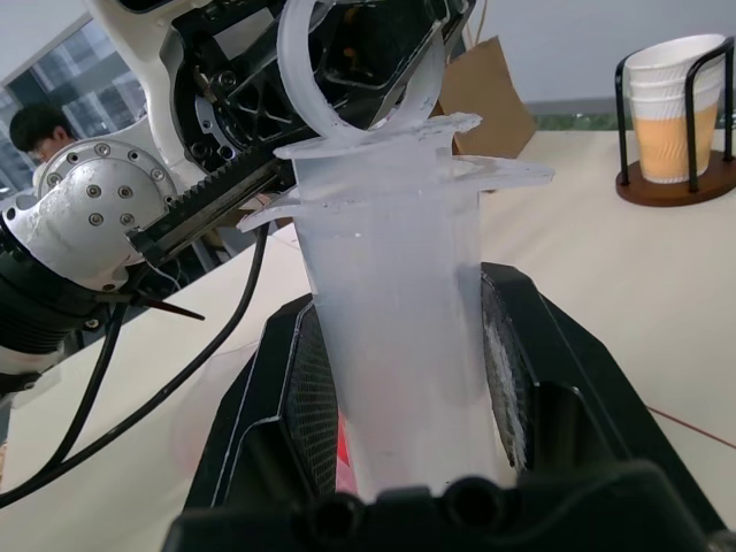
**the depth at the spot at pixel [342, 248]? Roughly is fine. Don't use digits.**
nine centimetres

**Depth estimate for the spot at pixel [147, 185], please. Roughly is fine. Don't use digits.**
nineteen centimetres

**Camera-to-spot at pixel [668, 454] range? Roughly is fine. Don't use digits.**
six centimetres

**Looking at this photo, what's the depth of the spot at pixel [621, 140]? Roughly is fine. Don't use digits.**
forty-four centimetres

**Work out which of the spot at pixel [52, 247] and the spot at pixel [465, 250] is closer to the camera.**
the spot at pixel [465, 250]

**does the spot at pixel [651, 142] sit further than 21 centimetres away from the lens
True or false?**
true

